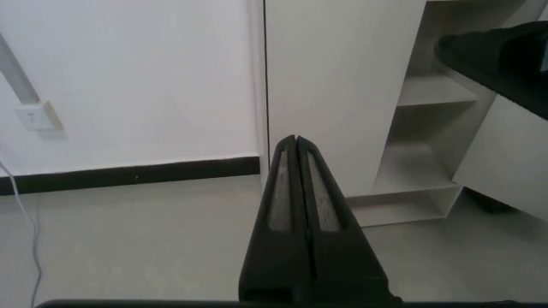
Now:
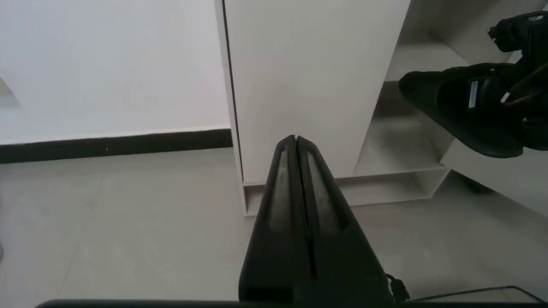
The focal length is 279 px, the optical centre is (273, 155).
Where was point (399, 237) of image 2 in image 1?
[419, 255]
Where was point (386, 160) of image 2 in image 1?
[401, 180]
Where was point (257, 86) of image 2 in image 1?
[290, 112]
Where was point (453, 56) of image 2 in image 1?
[457, 87]
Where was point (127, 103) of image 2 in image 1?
[160, 133]
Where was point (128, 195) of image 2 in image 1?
[158, 219]
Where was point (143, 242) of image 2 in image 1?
[174, 264]
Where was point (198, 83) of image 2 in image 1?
[226, 115]
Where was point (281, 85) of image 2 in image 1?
[310, 111]
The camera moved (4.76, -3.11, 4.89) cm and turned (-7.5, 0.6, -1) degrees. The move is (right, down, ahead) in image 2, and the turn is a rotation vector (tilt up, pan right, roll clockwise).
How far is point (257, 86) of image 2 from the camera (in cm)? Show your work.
Match in image 1: (290, 112)
Lens distortion: small
Corrected for the turn = (290, 112) rotated by (7.5, -0.6, 1) degrees = (289, 74)
Disparity in x = 289 - 257 = 32 px
Pixels from centre = 289 - 273 = 16 px
Depth = (focal length × move right - pixels from centre × move ahead) / disparity = (279 × 4.76 - 16 × 4.89) / 32 = (1328.04 - 78.24) / 32 = 1249.8 / 32 = 39.1 cm
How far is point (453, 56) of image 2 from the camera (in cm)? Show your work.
Match in image 1: (457, 87)
Lens distortion: small
Corrected for the turn = (457, 87) rotated by (7.5, -0.6, 1) degrees = (462, 51)
Disparity in x = 462 - 453 = 9 px, too small to triangulate
Depth ≈ 53.1 cm
